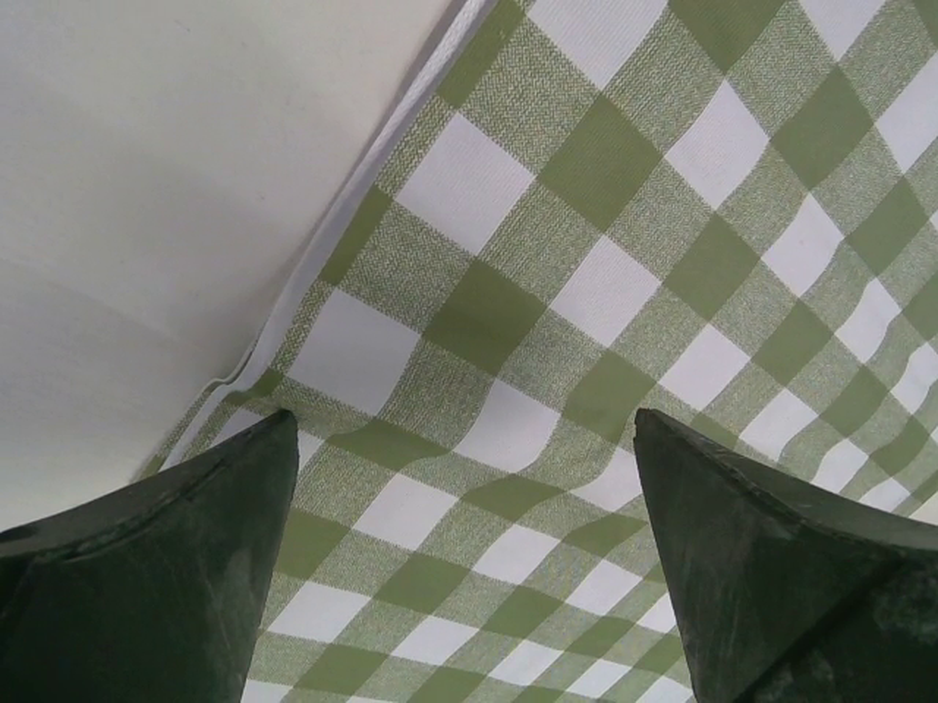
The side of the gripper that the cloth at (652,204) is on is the right.
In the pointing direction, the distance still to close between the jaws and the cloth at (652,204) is 4.6 cm.
